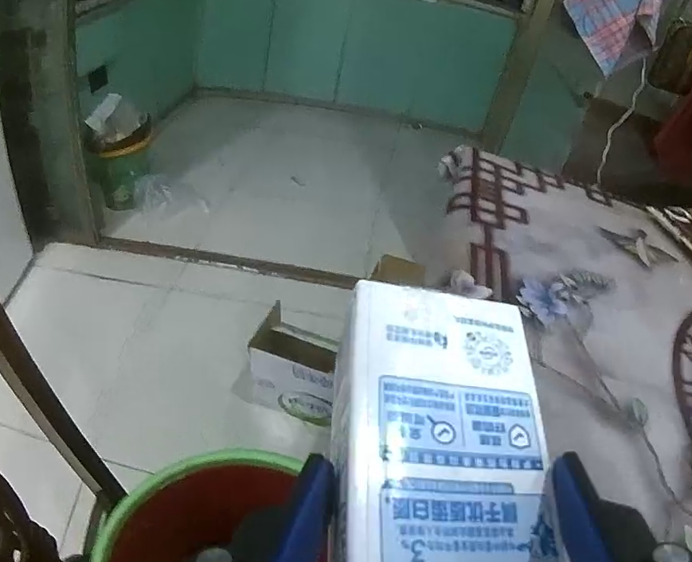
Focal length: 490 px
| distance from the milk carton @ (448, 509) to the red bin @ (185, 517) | 39.4 centimetres |
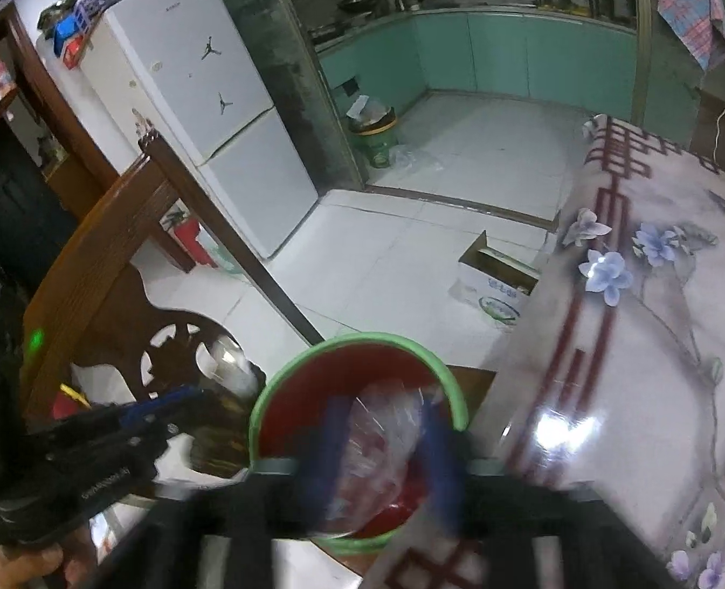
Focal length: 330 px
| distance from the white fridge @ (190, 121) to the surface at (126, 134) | 49.2 centimetres |
